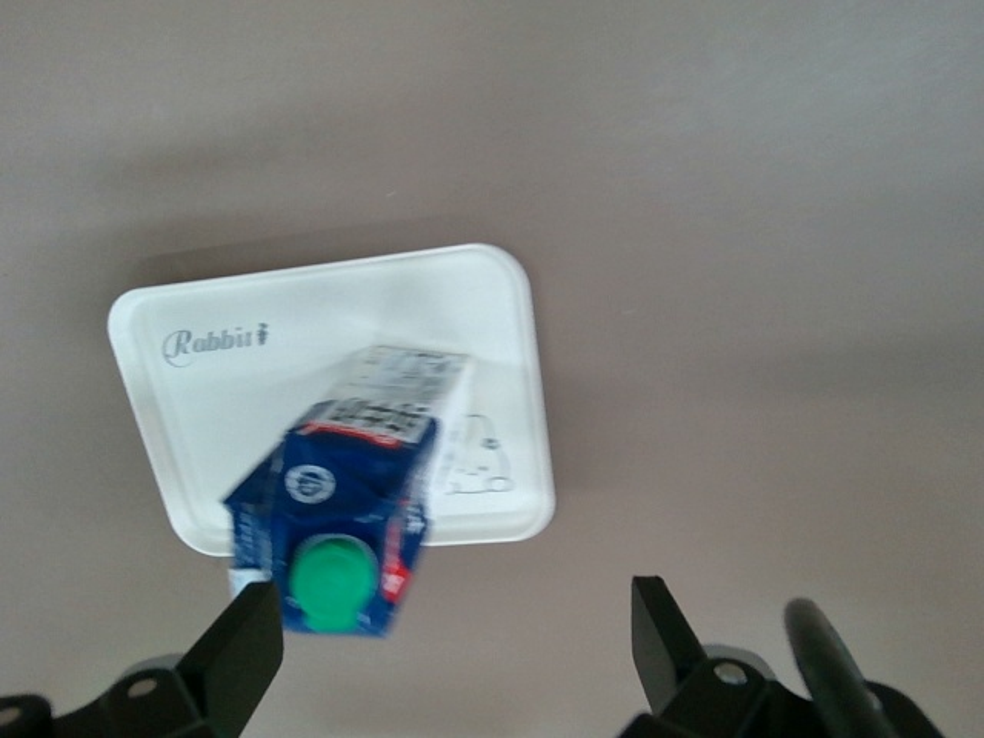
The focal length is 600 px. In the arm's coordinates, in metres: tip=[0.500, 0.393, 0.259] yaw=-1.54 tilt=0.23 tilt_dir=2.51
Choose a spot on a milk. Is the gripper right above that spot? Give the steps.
Milk: at (346, 501)
Going straight down, the gripper lands at: (529, 350)
Offset right in the image ≈ -0.060 m
Offset up in the image ≈ -0.016 m
Image right, in the arm's axes = (cos(yaw), sin(yaw)) = (cos(-1.54), sin(-1.54)) = (0.031, -1.000)
Image up, in the arm's axes = (-sin(yaw), cos(yaw)) = (1.000, 0.031)
Move = offset right · image right + offset up · image up = -0.060 · (0.031, -1.000) + (-0.016) · (1.000, 0.031) = (-0.018, 0.060) m
New position = tip + move = (0.500, 0.393) + (-0.018, 0.060) = (0.482, 0.453) m
Length of the move = √((-0.018)² + 0.060²) = 0.063 m
Lined up (within 0.02 m)? 0.063 ≥ 0.02, so no
